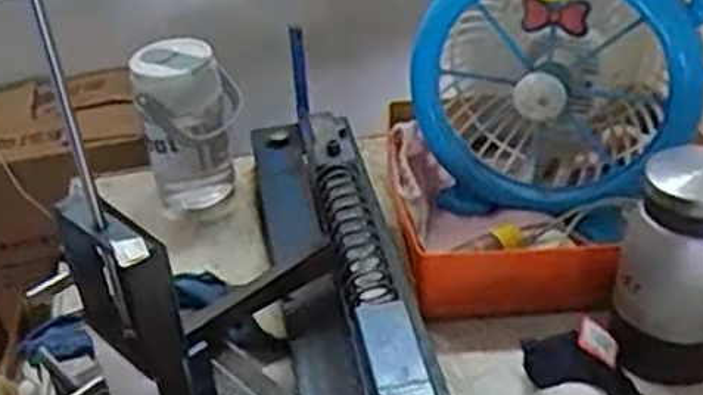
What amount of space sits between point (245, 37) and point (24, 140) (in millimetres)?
422

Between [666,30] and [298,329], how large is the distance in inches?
14.24

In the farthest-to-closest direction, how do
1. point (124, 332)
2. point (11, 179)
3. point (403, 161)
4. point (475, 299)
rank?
point (11, 179), point (403, 161), point (475, 299), point (124, 332)

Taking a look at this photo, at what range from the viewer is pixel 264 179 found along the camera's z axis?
87.9 cm

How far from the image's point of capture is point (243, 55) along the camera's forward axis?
1405 mm

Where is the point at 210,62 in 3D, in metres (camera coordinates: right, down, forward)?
(-0.133, -0.127, 0.814)

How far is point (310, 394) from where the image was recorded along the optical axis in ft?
1.893

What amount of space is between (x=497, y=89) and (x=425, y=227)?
0.168 meters

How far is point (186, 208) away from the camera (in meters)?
0.865

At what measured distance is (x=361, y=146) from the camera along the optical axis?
94.8cm

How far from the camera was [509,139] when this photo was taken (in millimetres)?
859

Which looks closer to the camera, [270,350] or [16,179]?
[270,350]

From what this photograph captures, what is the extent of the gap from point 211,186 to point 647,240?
1.438 feet

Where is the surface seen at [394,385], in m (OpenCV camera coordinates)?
(0.021, 0.093, 0.436)

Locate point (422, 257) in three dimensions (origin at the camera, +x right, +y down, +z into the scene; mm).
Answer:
(53, 46, 679)

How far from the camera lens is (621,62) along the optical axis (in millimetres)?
819

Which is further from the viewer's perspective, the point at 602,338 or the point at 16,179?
the point at 16,179

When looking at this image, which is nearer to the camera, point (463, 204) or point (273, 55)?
point (463, 204)

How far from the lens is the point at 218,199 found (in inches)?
34.35

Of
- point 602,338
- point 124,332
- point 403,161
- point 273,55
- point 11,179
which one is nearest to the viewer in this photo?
point 124,332

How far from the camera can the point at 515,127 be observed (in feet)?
2.818

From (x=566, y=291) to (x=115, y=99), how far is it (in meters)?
0.738

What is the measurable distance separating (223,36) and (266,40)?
72 millimetres
